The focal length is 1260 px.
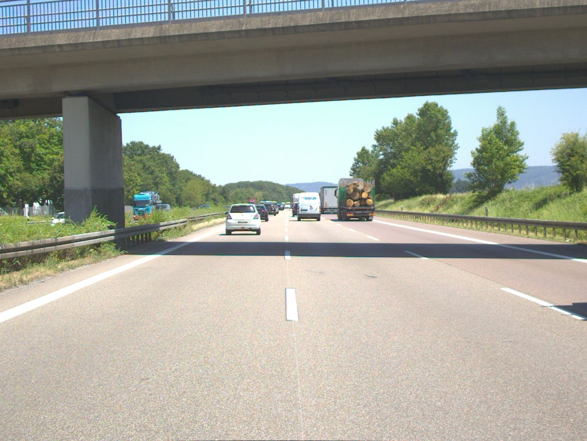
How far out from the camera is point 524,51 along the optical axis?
3614cm

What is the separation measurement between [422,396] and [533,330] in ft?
18.2

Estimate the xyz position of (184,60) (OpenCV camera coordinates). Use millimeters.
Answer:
(-3447, -5008, 39579)

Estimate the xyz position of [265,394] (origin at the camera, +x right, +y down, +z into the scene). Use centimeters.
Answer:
(-23, 139, 1010)

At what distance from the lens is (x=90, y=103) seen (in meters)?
40.8

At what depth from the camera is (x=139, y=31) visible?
3759 cm

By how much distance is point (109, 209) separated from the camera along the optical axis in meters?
41.9

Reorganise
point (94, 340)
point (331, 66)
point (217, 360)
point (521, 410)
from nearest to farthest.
point (521, 410) → point (217, 360) → point (94, 340) → point (331, 66)

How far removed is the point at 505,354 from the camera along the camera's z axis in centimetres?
1285

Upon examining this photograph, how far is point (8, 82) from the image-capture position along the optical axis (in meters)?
41.8

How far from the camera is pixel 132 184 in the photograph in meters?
48.1

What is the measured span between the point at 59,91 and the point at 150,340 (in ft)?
92.4

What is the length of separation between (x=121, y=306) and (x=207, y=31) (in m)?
19.2

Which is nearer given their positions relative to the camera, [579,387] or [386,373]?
[579,387]

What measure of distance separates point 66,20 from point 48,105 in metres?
10.6

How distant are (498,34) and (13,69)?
16136 millimetres

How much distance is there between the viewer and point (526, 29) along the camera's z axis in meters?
35.8

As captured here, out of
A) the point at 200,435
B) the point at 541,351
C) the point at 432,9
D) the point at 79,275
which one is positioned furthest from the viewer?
the point at 432,9

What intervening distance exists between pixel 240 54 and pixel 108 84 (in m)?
4.68

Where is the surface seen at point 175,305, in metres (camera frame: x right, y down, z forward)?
(-1.77, 1.27, 18.85)

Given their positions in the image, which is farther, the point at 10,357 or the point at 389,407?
the point at 10,357

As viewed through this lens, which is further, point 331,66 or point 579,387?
point 331,66

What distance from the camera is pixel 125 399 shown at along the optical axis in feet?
32.3
